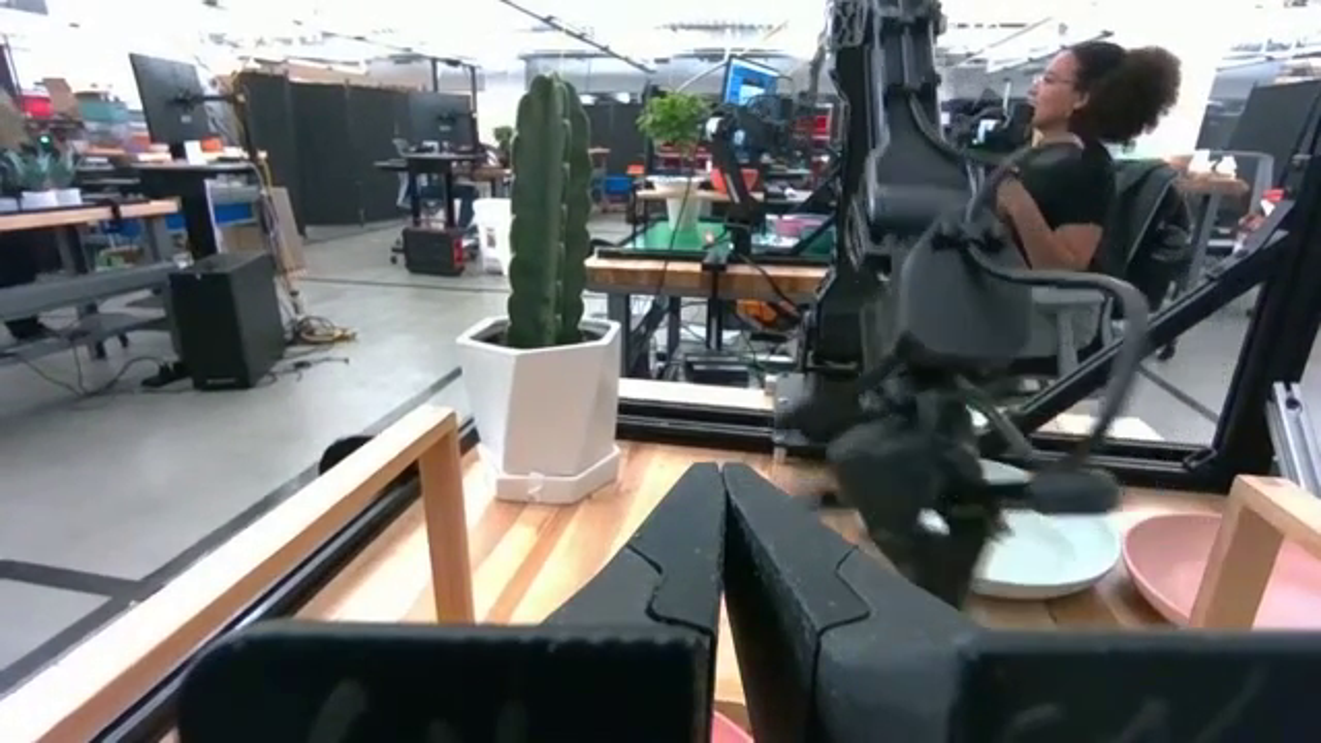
What's the grasp width for the green cactus near (552, 164)? Round it.
6 cm.

Longest visible extent of the green cactus near (552, 164)? Round it.
21 cm.

Could you work out the distance between the green cactus near (552, 164) and the plate near (1167, 543)? Round it.
56 cm.

